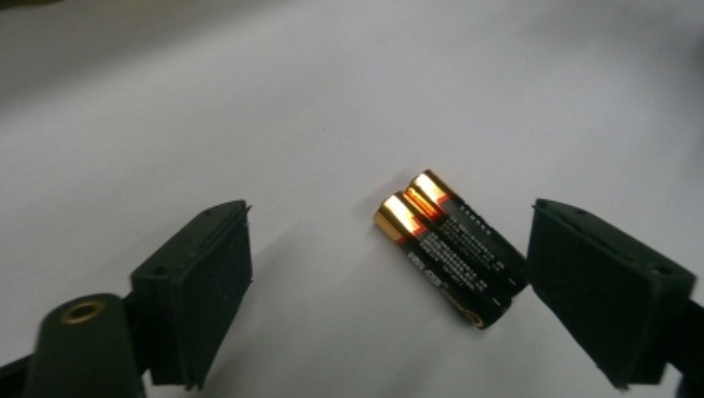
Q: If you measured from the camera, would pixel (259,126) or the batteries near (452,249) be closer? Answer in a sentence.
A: Of pixel (259,126) and the batteries near (452,249), the camera is closer to the batteries near (452,249).
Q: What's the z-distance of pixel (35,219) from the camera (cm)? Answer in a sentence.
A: From where the picture was taken, pixel (35,219) is about 11.0 cm away.
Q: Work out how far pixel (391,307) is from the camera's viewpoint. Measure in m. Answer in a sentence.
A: The estimated depth of pixel (391,307) from the camera is 0.113 m.
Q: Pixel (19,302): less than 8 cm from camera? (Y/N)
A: N
